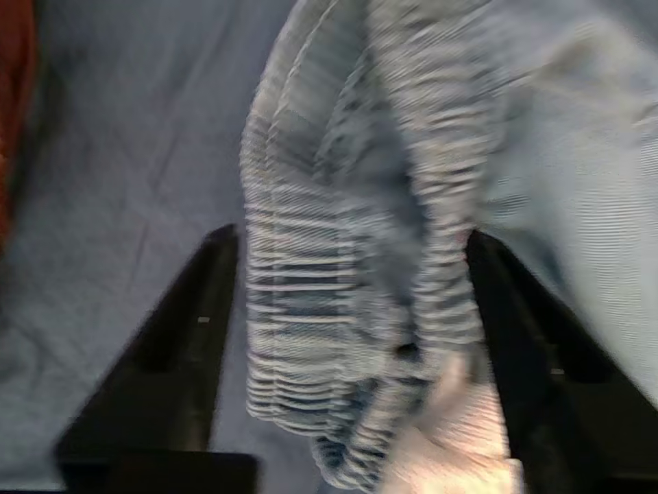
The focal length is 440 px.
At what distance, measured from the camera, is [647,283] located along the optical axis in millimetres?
198

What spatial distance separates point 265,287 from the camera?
17.5 centimetres

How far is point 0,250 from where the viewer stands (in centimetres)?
18.8

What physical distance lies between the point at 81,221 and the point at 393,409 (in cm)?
15.8

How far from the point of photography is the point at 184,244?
202mm

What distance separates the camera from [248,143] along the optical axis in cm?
17.5

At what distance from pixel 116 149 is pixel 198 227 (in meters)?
0.05

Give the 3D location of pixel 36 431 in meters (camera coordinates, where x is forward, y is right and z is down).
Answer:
(0.214, -0.146, 0.092)

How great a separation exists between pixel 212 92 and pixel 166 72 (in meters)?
0.02

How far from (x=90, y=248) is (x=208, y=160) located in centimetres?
6.8

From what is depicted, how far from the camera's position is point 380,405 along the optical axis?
18.0 cm

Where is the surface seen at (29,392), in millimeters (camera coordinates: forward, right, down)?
(209, -147, 71)

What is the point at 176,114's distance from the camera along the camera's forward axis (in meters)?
0.19

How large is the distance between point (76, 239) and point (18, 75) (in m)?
0.07

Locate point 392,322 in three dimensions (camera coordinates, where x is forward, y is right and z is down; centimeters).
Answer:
(17.4, 2.4, 2.9)

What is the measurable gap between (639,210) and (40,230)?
0.26m

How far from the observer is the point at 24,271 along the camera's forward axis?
19.5 cm

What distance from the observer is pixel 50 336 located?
205mm
